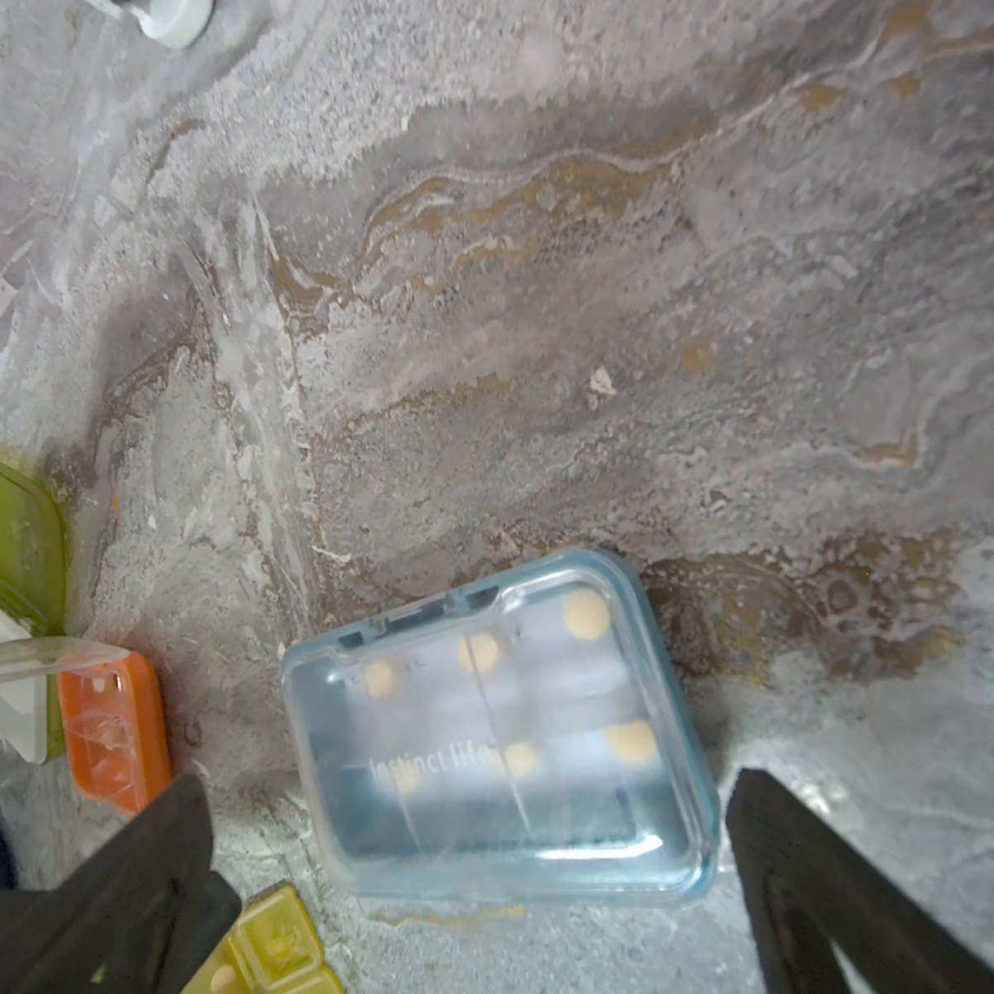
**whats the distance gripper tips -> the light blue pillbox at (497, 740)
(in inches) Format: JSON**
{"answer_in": 2.1}

